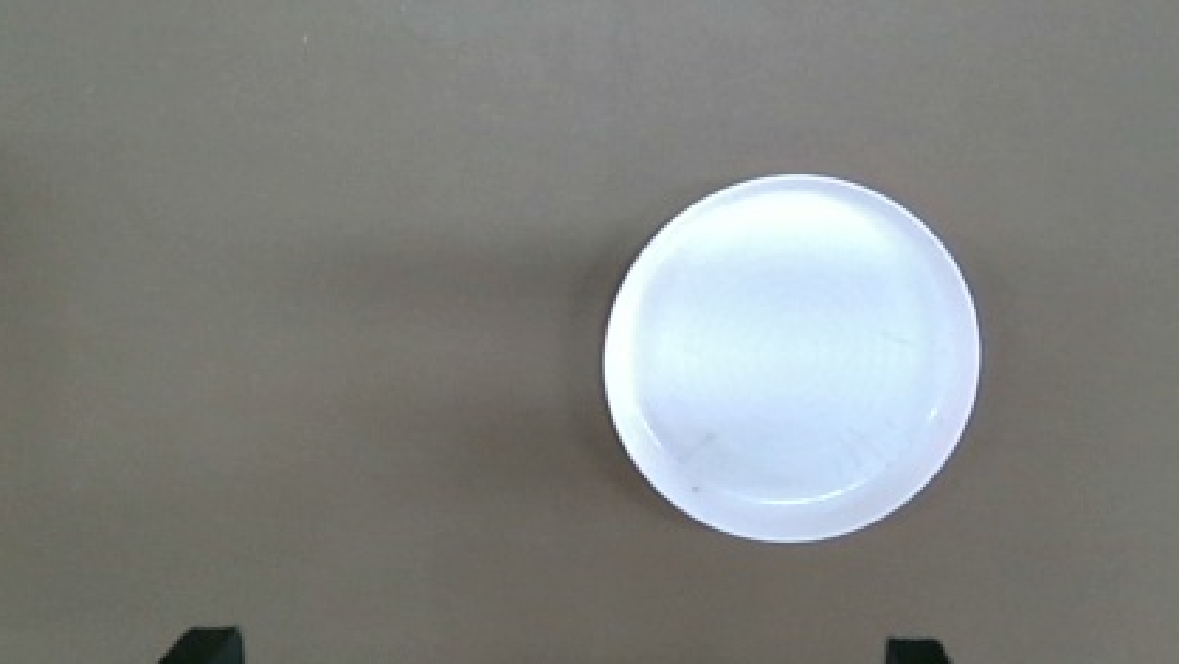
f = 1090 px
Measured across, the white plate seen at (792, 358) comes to 7.2 inches.
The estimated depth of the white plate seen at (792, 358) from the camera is 21.6 inches.
